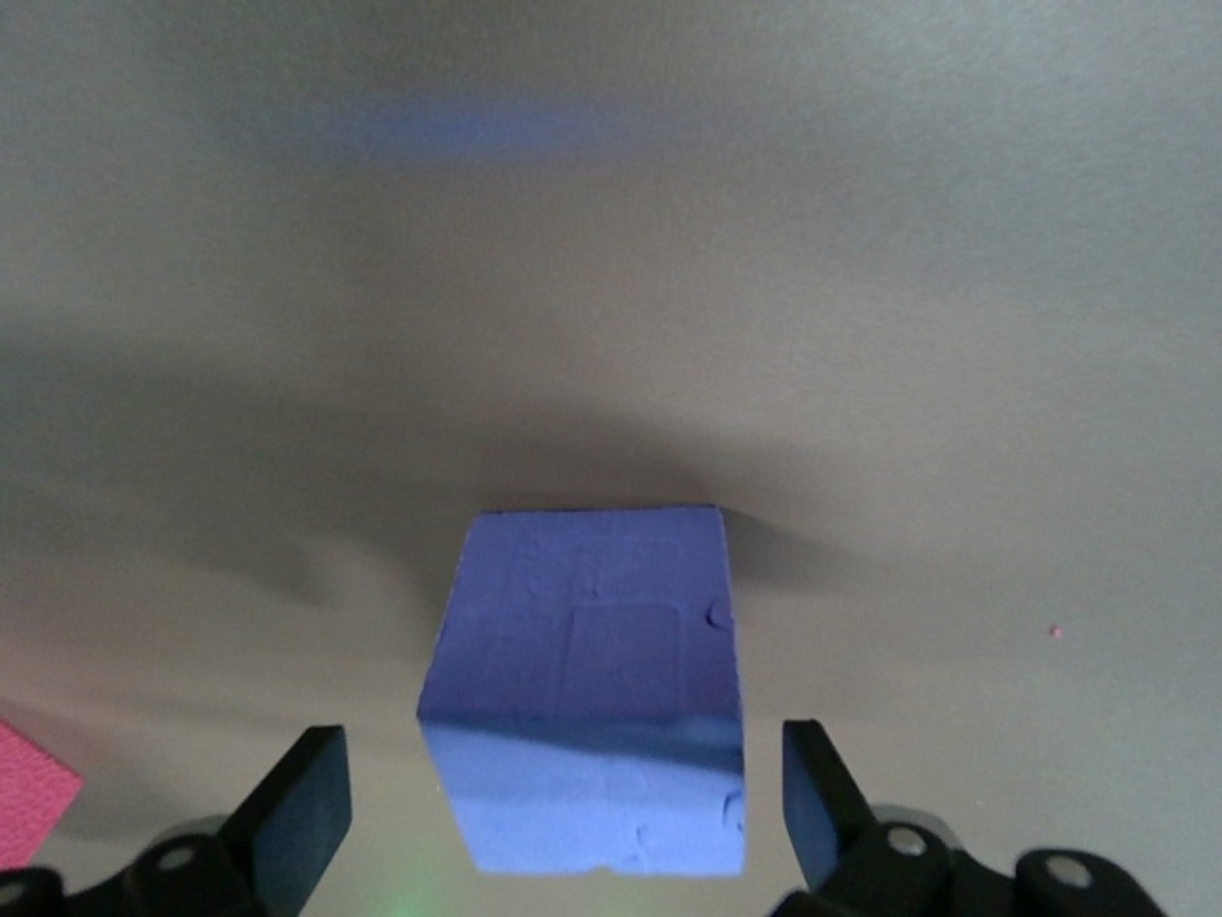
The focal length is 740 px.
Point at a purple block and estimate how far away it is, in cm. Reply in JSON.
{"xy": [579, 711], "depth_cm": 13.0}
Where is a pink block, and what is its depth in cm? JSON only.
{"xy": [41, 788], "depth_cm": 24.8}
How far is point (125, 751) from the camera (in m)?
0.249
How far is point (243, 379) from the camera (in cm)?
16.1
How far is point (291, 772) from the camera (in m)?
0.127
